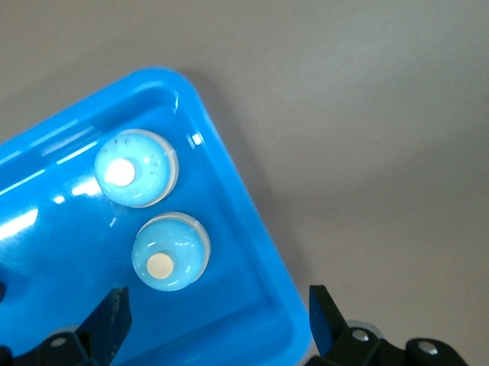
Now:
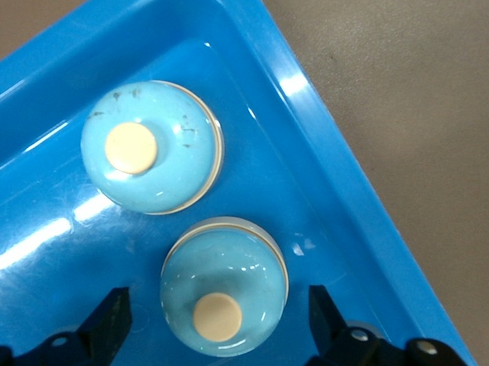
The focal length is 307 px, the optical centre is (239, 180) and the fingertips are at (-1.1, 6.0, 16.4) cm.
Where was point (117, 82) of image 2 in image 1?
[117, 126]
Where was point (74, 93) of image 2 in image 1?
[91, 132]
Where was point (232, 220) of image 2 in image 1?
[178, 214]
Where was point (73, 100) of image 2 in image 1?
[90, 135]
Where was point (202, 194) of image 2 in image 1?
[161, 198]
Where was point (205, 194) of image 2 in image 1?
[165, 197]
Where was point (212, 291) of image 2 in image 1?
[159, 252]
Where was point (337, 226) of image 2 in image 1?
[236, 224]
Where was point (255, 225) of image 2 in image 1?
[193, 218]
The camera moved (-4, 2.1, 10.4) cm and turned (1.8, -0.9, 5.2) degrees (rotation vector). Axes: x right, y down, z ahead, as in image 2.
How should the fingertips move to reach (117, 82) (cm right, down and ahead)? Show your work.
Match in image 1: (117, 126)
Lens distortion: small
With the camera's turn undone = (117, 126) rotated by (-1.8, 0.9, -5.2) degrees = (119, 147)
Disparity in y = 147 - 82 = 65 px
Pixels from centre = 147 - 180 = -33 px
Depth = (focal length × move down - pixels from centre × move ahead) / disparity = (307 × 2.1 - (-33) × 10.4) / 65 = (644.7 - (-343.2)) / 65 = 987.9 / 65 = 15.2 cm
Right of the camera = (x - centre x) × depth / focal length = (117 - 239) × 15.2 / 307 = -6.0 cm
Down from the camera = (y - centre y) × depth / focal length = (82 - 180) × 15.2 / 307 = -4.9 cm
Offset = (right, down, depth) - fingertips = (-6.0, -4.9, 15.2) - (-1.1, 6.0, 16.4) = (-4.9, -10.9, -1.2) cm
Between the fingers? no
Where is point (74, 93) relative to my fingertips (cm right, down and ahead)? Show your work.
Match in image 1: (91, 132)
Lens distortion: small
With the camera's turn undone = (91, 132) rotated by (-1.8, 0.9, -5.2) degrees = (94, 155)
Disparity in y = 155 - 93 = 62 px
Pixels from centre = 155 - 180 = -25 px
Depth = (focal length × move down - pixels from centre × move ahead) / disparity = (307 × 2.1 - (-25) × 10.4) / 62 = (644.7 - (-260)) / 62 = 904.7 / 62 = 14.6 cm
Right of the camera = (x - centre x) × depth / focal length = (74 - 239) × 14.6 / 307 = -7.8 cm
Down from the camera = (y - centre y) × depth / focal length = (93 - 180) × 14.6 / 307 = -4.1 cm
Offset = (right, down, depth) - fingertips = (-7.8, -4.1, 14.6) - (-1.1, 6.0, 16.4) = (-6.7, -10.1, -1.8) cm
Between the fingers? no
